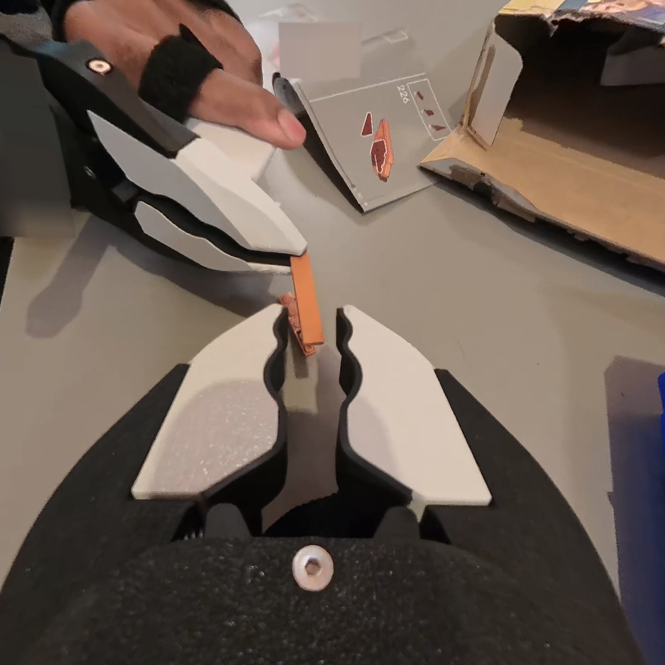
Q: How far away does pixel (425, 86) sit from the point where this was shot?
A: 298 millimeters
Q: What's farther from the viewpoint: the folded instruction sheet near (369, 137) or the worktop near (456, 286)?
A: the folded instruction sheet
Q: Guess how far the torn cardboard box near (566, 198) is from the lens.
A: 259 millimeters
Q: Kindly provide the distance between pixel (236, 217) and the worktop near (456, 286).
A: 158 millimeters
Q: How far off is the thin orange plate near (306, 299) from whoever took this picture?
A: 131 millimeters
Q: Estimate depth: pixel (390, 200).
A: 261 millimeters
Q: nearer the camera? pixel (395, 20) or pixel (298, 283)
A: pixel (298, 283)
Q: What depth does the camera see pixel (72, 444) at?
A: 184 millimeters
